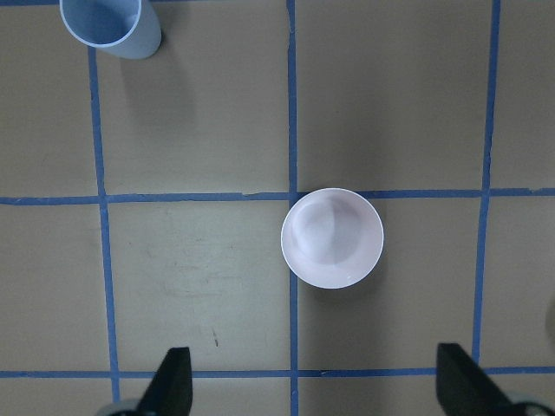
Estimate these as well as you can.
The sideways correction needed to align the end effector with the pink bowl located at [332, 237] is 5.1 cm to the right.
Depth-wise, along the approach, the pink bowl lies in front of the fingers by 34.8 cm.
